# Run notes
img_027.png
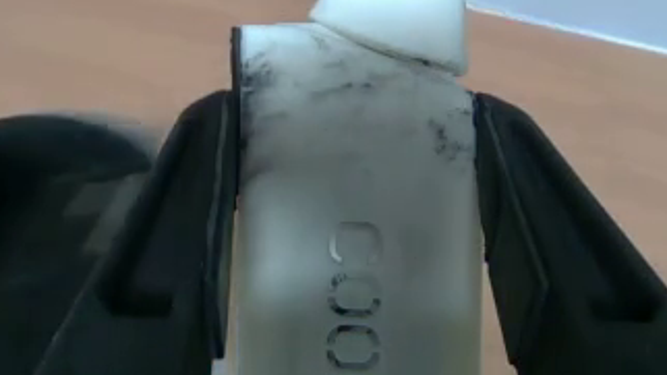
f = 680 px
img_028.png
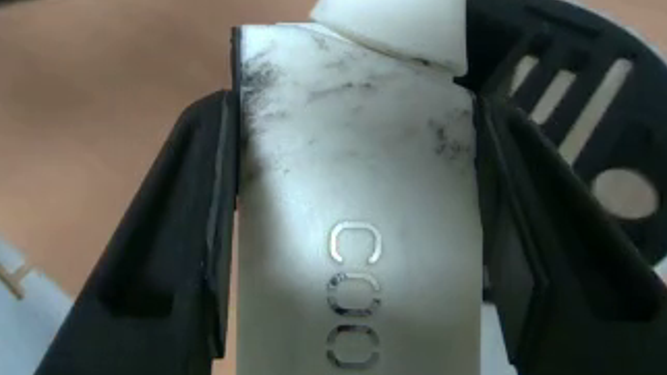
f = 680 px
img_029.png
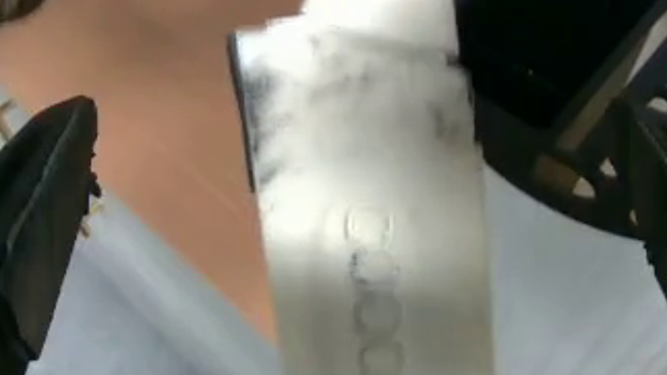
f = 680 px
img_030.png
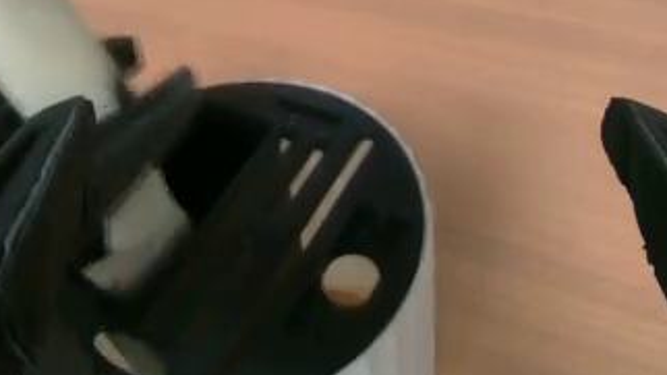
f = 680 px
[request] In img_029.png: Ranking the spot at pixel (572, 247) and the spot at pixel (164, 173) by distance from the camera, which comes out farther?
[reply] The spot at pixel (164, 173)
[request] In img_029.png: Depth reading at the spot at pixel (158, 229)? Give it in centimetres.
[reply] Approx. 45.7 cm
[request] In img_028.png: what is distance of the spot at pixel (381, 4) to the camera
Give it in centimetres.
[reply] Approx. 13.2 cm
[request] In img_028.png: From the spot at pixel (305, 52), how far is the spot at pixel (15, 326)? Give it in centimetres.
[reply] Approx. 138.3 cm
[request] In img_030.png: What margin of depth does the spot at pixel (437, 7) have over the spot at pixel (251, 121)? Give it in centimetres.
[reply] Approx. 36.6 cm
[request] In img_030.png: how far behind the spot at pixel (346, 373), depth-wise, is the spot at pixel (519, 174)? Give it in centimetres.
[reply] Approx. 30.1 cm
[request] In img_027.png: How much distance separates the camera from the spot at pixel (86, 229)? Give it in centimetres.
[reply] Approx. 28.5 cm
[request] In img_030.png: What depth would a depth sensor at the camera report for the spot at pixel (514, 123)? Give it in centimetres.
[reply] Approx. 57.2 cm
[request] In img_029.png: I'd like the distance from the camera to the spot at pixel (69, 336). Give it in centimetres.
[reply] Approx. 131.9 cm
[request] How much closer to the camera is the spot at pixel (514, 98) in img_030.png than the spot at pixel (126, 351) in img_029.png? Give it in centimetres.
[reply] 70.9 cm
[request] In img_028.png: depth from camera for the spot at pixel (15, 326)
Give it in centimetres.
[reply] Approx. 133.3 cm
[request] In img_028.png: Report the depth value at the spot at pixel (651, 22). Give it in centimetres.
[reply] Approx. 58.6 cm
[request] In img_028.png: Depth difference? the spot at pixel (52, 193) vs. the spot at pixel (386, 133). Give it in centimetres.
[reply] Approx. 37.2 cm
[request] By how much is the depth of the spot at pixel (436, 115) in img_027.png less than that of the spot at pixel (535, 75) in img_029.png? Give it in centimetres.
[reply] 13.7 cm
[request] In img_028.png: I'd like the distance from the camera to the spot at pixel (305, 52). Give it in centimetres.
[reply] Approx. 13.2 cm
